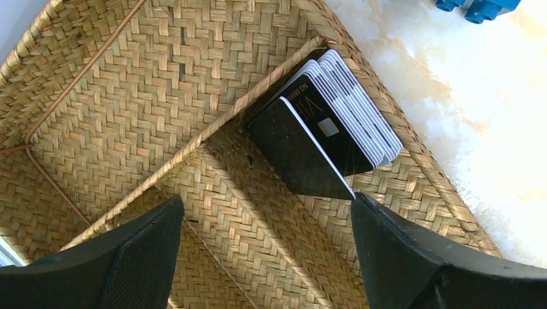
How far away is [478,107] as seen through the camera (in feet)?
0.600

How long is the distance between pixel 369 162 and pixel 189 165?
141mm

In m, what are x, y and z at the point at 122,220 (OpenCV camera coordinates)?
(-0.097, 0.042, 0.204)

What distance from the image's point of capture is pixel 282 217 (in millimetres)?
190

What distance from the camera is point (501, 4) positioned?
0.141 m

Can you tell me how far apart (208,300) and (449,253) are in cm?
18.5

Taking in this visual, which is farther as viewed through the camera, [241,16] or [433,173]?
[241,16]

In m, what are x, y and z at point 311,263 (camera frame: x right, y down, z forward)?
(0.022, 0.063, 0.188)

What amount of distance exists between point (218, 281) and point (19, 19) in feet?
0.784

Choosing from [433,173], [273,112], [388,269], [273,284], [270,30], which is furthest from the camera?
[273,284]

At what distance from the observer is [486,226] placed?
20.0cm

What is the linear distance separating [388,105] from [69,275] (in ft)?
0.413

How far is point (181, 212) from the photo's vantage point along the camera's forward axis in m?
0.143

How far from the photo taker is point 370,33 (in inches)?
7.29

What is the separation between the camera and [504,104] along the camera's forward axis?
17.9cm

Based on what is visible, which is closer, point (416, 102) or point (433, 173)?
point (433, 173)

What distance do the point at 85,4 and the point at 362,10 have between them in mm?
155

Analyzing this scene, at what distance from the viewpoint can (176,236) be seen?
0.135 metres

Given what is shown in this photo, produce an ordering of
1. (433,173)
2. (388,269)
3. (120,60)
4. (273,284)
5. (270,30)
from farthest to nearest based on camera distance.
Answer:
(273,284), (120,60), (270,30), (433,173), (388,269)

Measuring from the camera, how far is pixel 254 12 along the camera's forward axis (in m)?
0.196

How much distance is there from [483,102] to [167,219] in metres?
0.177

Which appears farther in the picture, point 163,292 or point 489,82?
point 489,82

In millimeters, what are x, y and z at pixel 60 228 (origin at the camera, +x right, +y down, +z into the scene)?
(-174, 61, 259)
